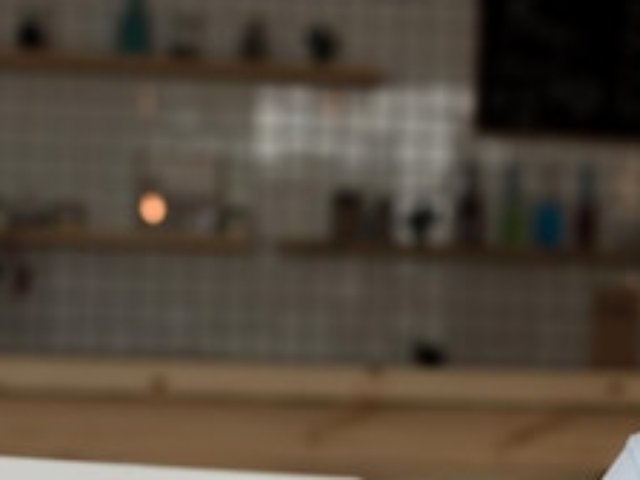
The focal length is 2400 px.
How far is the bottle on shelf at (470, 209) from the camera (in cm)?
763.3
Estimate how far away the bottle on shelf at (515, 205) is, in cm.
769.1
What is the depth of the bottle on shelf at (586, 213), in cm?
774.6
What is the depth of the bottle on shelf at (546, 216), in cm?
770.7
